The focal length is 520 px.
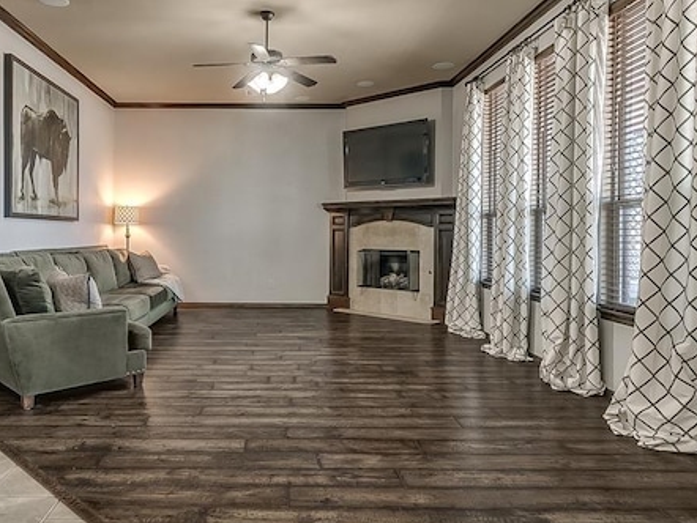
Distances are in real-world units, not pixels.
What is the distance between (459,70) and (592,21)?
251 cm

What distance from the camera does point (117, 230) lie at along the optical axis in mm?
7255

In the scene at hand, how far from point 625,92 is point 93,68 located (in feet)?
17.0

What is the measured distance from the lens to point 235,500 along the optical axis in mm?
2105

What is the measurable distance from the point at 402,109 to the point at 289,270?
2715mm

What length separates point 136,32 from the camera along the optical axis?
4.58m

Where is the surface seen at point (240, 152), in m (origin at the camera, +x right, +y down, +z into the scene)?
(-1.58, -1.59, 7.37)

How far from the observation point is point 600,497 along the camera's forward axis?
2.30 meters

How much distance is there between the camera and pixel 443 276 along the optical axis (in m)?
6.39

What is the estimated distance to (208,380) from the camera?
3781 millimetres

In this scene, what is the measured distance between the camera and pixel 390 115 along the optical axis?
6985mm

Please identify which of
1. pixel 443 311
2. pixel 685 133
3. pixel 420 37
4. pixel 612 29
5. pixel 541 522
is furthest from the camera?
pixel 443 311

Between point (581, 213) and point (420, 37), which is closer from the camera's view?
point (581, 213)

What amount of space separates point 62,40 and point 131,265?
2754 millimetres

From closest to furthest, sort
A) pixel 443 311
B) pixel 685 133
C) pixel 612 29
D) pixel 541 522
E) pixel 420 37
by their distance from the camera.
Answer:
pixel 541 522
pixel 685 133
pixel 612 29
pixel 420 37
pixel 443 311

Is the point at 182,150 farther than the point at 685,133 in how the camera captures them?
Yes

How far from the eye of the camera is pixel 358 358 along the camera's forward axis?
4.60 m

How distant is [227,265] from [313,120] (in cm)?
243

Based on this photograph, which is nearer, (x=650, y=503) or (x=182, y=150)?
(x=650, y=503)

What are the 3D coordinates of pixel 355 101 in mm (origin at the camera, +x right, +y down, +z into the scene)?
(78, -2239, 7263)

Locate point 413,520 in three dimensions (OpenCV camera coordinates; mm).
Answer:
(239, 982, 2028)

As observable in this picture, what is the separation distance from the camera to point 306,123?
24.5ft

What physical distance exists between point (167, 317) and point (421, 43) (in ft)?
14.4
